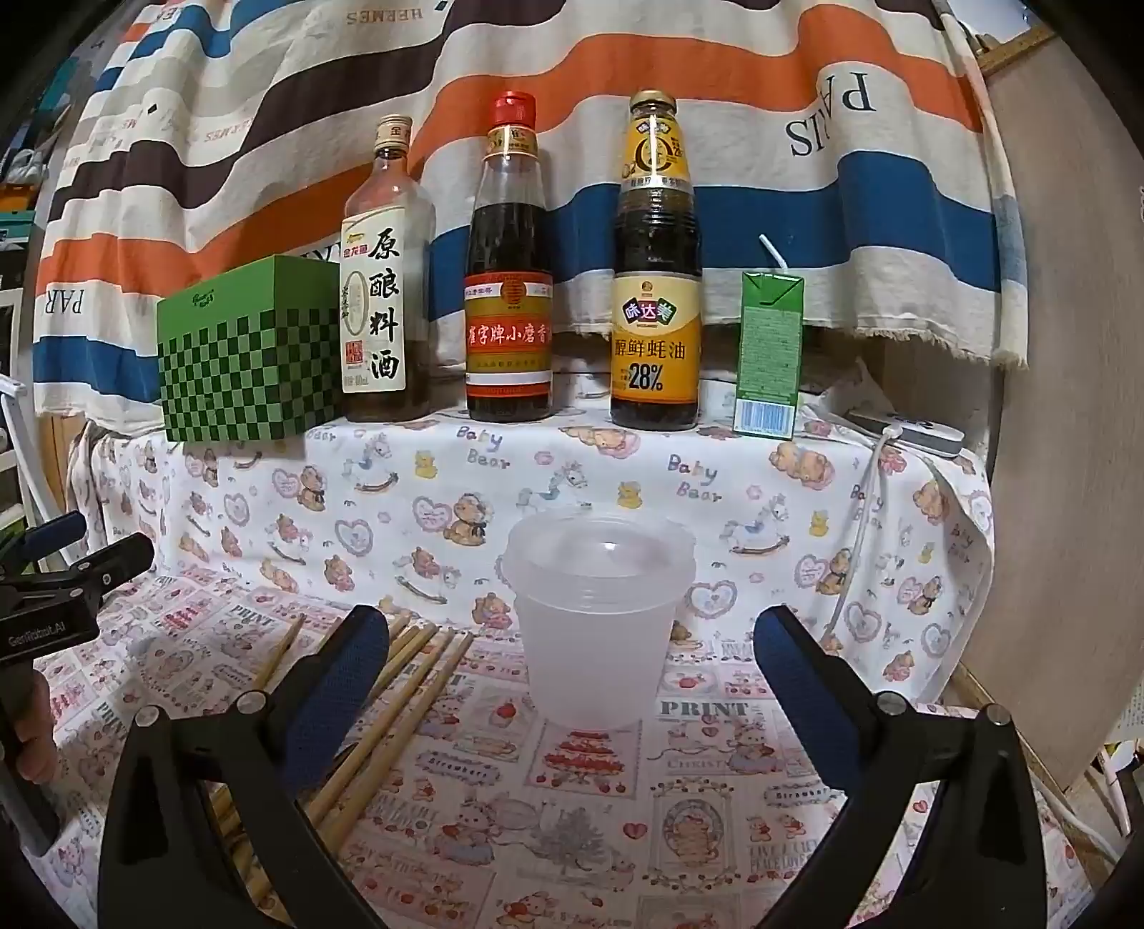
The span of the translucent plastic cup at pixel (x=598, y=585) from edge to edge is 7.3 centimetres.
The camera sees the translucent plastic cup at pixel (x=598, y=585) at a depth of 18.3 centimetres.
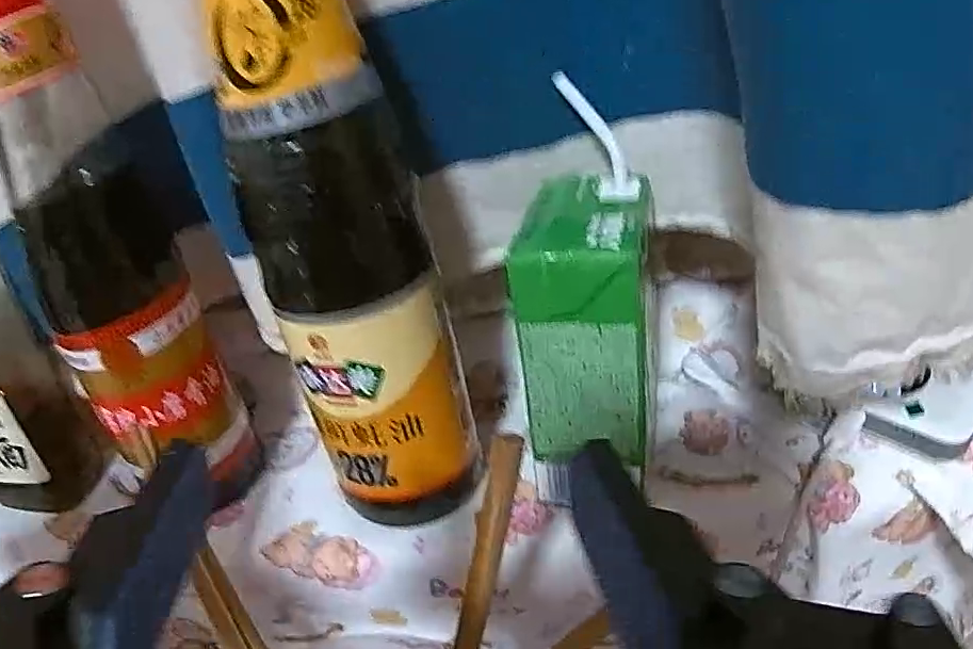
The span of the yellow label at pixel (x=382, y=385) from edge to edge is 5.3 centimetres.
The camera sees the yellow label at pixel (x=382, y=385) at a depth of 21.0 centimetres.
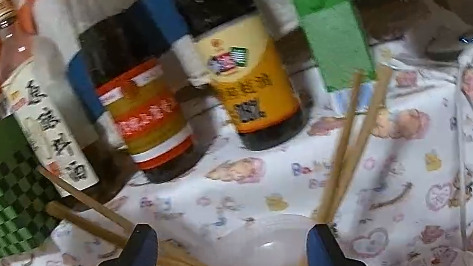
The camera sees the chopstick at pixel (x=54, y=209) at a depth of 18.7 centimetres.
